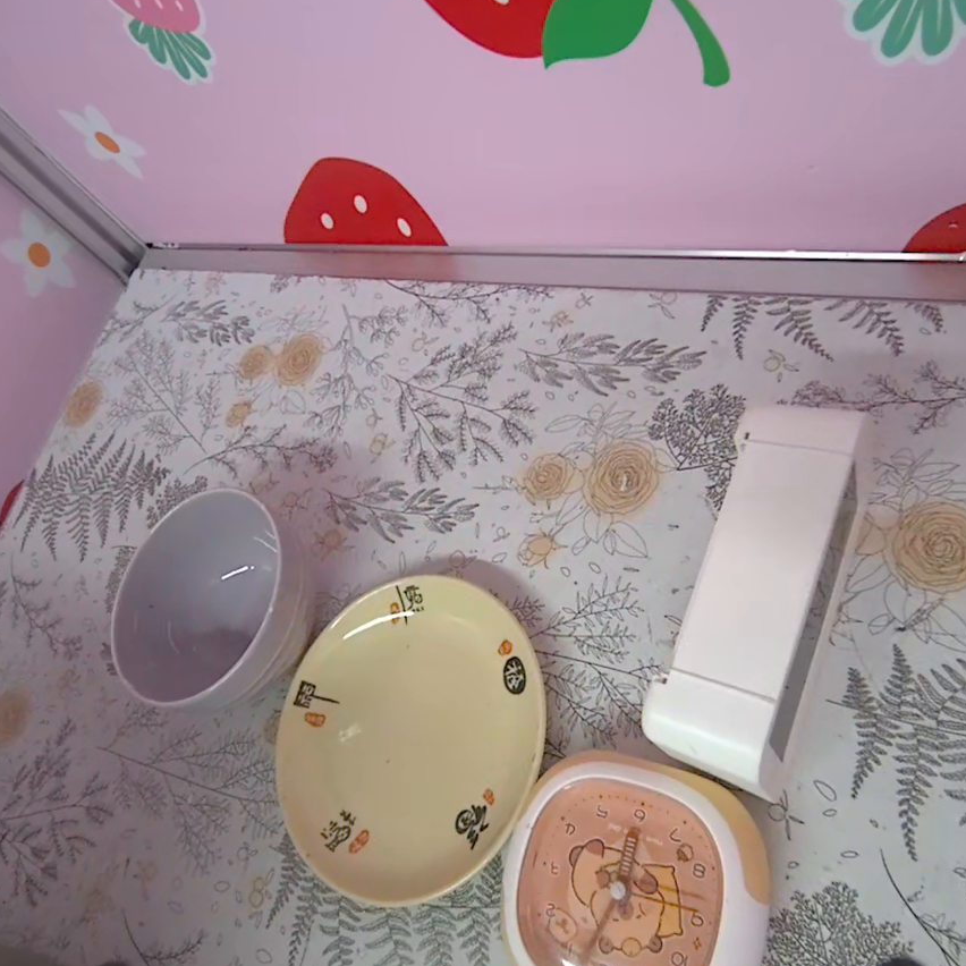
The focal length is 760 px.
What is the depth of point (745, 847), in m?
0.283
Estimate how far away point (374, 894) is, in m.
0.356
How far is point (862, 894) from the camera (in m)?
0.292
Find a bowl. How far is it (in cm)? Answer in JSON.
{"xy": [213, 589], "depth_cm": 44.2}
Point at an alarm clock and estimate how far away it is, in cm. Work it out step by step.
Location: (636, 863)
Opposite edges: (504, 876), (764, 940)
Apparent size = √((764 − 504)² + (940 − 876)²) = 268 px
True size ≈ 10.0 cm
Depth = focal length × true size / apparent size = 760 × 10.0 / 268 = 28.4 cm
